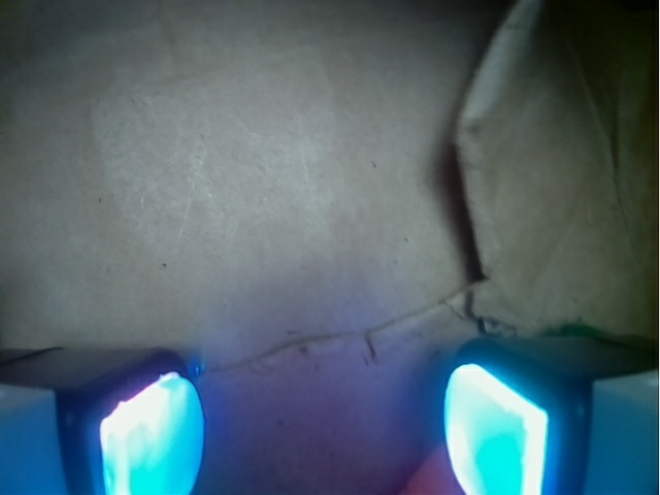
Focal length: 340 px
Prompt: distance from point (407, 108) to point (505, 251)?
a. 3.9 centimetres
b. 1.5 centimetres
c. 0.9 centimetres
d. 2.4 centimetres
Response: a

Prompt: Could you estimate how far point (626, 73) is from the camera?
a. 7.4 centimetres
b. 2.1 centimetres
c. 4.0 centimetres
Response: a

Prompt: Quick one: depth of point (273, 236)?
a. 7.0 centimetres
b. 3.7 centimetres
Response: a

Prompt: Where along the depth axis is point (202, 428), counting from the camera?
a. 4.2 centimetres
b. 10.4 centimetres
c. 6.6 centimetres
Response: c

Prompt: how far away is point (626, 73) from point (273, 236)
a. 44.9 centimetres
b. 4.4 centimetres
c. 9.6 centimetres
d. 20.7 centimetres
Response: c

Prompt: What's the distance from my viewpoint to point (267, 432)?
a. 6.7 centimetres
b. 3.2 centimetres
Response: a

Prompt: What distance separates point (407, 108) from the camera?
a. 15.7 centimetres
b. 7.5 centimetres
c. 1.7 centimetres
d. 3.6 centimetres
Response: b

